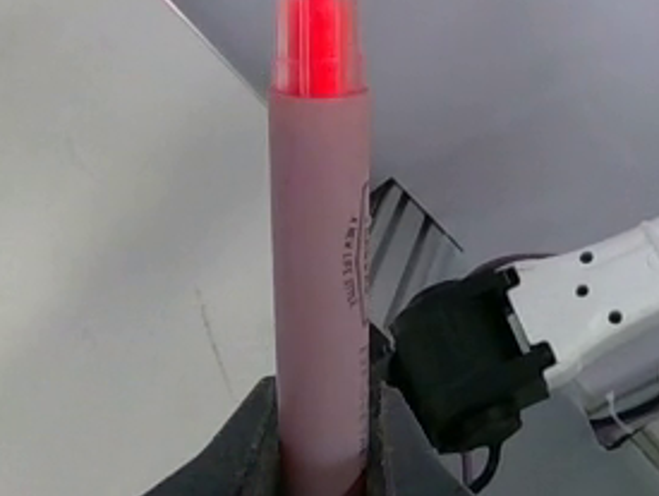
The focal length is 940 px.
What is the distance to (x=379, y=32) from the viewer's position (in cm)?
75.0

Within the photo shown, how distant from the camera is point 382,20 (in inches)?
29.33

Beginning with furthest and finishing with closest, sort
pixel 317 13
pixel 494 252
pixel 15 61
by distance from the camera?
pixel 494 252, pixel 15 61, pixel 317 13

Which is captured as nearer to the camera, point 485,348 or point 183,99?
point 485,348

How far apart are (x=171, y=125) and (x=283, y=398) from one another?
1.806ft

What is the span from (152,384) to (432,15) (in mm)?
382

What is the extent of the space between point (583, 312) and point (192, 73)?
0.355 m

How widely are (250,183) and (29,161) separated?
180mm

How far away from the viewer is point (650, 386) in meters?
0.835

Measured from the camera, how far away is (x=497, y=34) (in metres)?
0.726

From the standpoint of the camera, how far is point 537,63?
28.64 inches

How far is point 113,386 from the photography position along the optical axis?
48.6 centimetres

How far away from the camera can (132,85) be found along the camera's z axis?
63.7cm

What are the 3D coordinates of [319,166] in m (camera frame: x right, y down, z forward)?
(-0.001, -0.008, 0.099)

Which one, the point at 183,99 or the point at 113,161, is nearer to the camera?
the point at 113,161

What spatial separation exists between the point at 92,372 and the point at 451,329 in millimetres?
188

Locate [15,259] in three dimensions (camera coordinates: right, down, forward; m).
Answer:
(-0.160, 0.007, 0.487)

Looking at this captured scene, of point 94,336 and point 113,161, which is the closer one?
point 94,336

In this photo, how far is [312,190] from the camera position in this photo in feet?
0.328

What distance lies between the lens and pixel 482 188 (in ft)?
2.607

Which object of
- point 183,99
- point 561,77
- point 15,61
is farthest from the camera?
point 561,77

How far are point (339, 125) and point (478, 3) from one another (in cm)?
65.4

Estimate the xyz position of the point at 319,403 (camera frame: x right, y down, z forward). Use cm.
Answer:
(-0.1, 1.8, 10.8)
